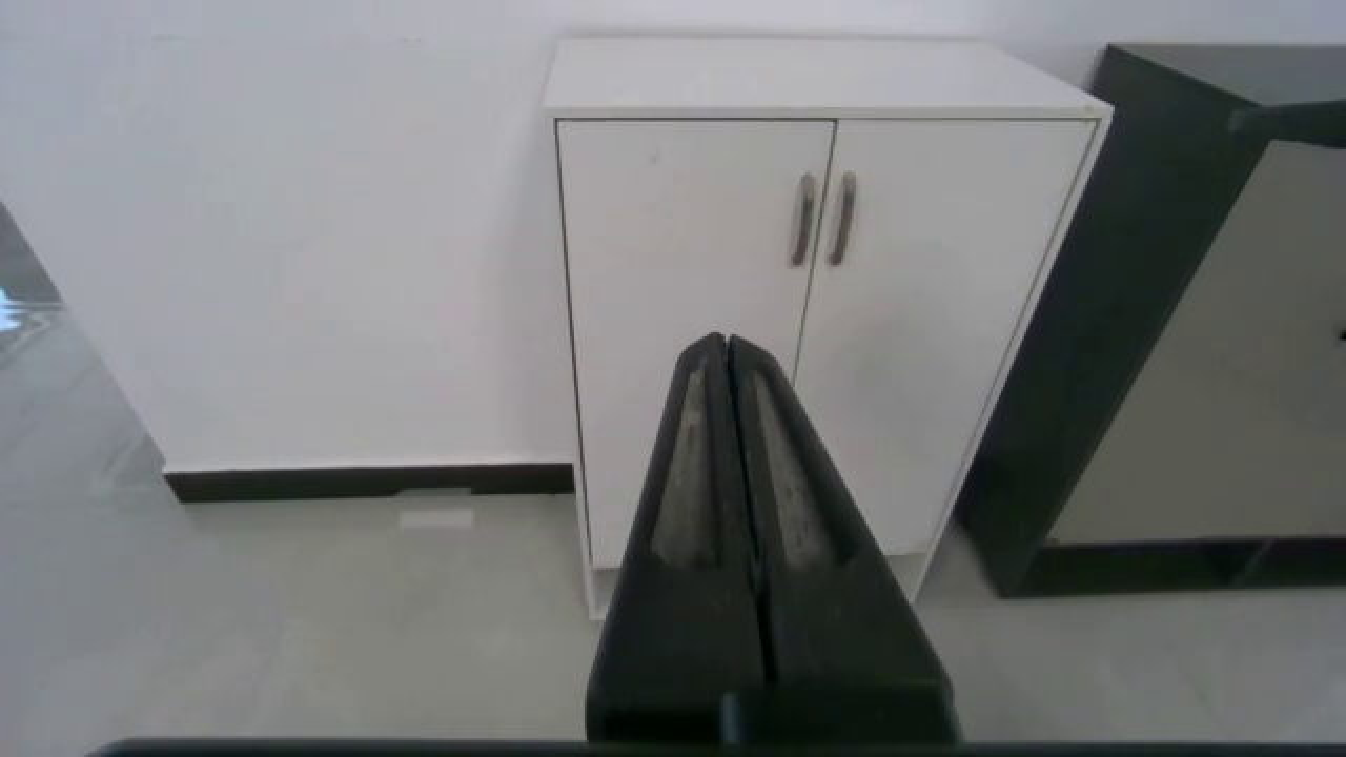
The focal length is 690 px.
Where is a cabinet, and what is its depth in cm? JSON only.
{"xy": [821, 80], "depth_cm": 56.1}
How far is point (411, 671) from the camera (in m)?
0.811
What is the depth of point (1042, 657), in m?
0.866
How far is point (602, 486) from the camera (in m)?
0.740
